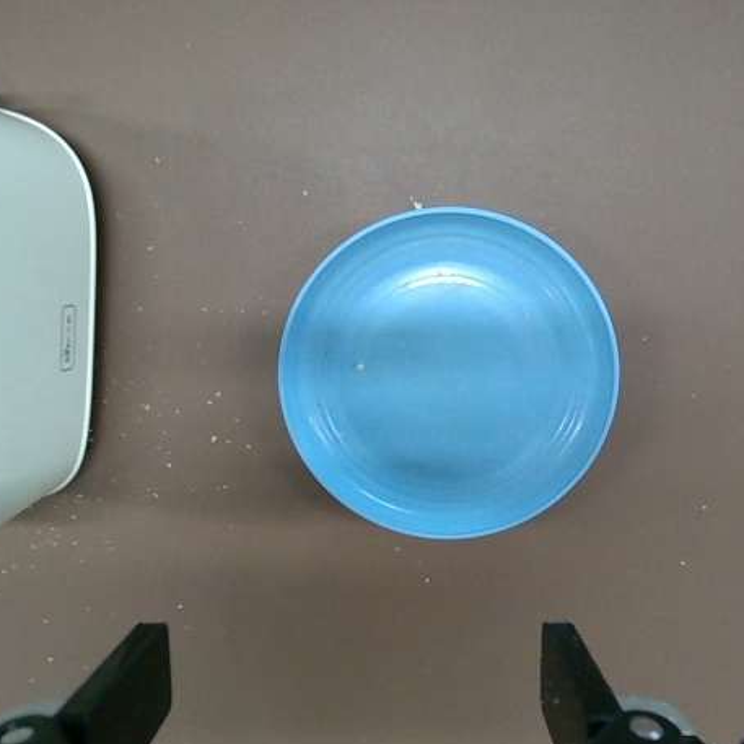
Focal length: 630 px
Prompt: How far is the blue plate at (451, 358) in front of your fingers, counting only the gripper's forward direction? (Unit: meters) Reply in plain English.
Response: Along where the gripper points, the separation between its tips and the blue plate at (451, 358) is 0.228 m.

Prompt: Which way, and how far, should the hand shift sideways to be centered on the blue plate at (451, 358)? (Unit: meters) Reply in plain English.
Response: Lining my fingers up with the blue plate at (451, 358) takes a sideways move of 0.043 m to the right.

Prompt: The blue plate at (451, 358): how far above or below the gripper axis, as the wrist camera sees it? (Unit: meters) Reply in plain English.
Response: For the arm to point straight at the blue plate at (451, 358), its up/down shift in the gripper's own frame is 0.066 m up.

